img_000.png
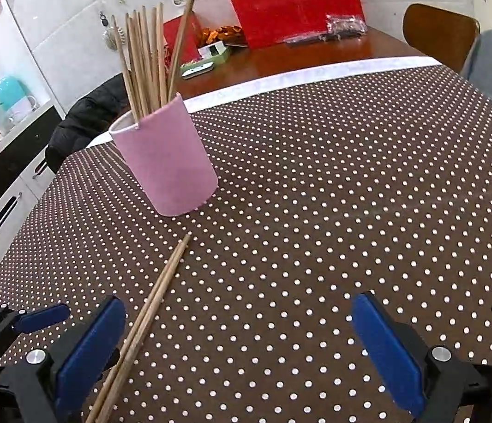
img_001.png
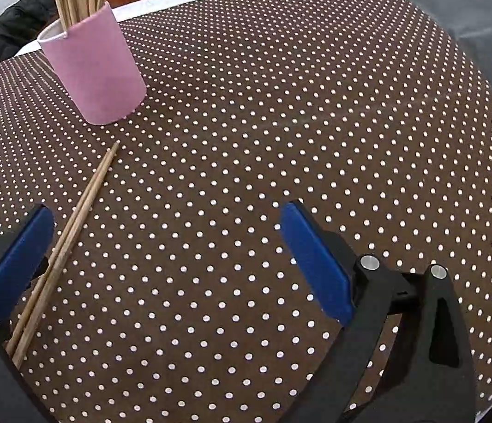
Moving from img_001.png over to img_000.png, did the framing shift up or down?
up
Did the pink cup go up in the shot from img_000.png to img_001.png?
yes
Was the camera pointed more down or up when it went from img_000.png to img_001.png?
down
